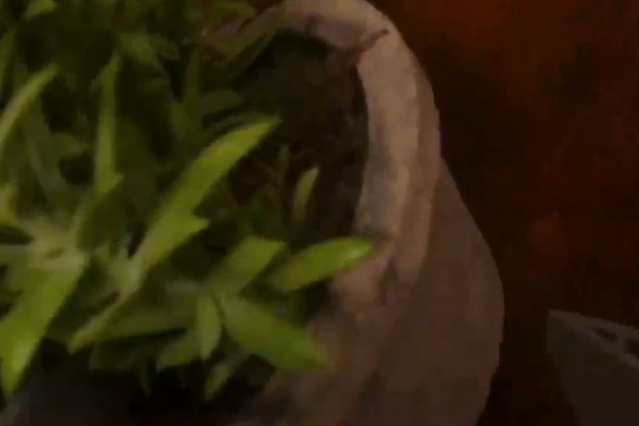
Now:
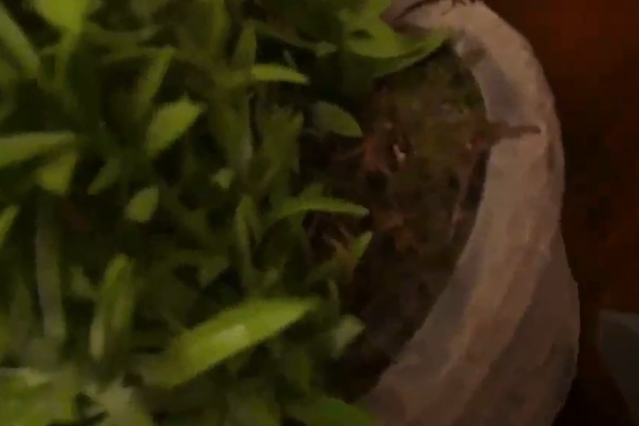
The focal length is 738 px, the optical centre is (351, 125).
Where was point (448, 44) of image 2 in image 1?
moved
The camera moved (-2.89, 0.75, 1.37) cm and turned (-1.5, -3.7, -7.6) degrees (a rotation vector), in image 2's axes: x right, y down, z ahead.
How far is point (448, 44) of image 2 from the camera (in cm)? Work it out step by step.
Same point in image 1: it moved, so can't triangulate
Depth by eye ≈ 11.6 cm
